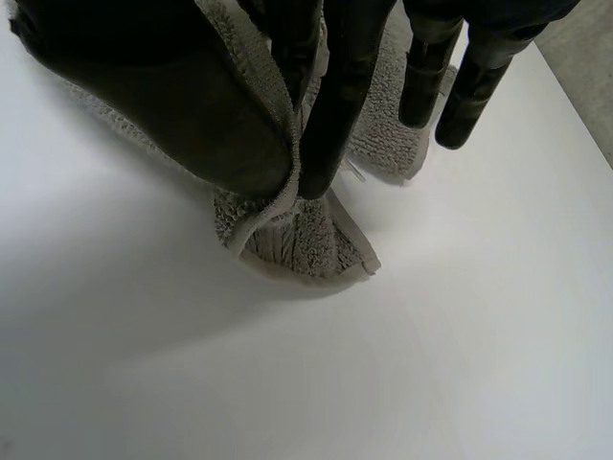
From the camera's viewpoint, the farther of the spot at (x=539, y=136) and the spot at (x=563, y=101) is the spot at (x=563, y=101).
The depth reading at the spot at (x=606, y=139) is 56 centimetres.
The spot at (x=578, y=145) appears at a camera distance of 52 centimetres.
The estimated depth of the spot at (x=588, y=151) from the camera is 54 centimetres.
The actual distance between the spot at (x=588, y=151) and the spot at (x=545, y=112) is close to 10 centimetres.
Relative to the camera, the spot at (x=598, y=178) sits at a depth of 51 centimetres.
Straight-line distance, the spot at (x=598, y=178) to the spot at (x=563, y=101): 14 centimetres.
